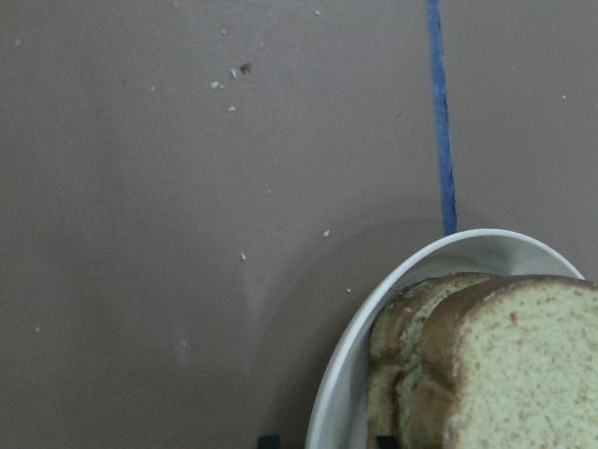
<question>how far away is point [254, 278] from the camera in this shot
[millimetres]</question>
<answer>about 172 mm</answer>
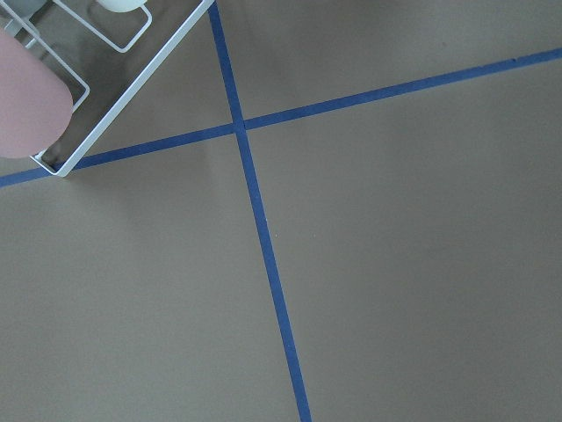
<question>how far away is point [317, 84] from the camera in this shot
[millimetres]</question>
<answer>about 392 mm</answer>
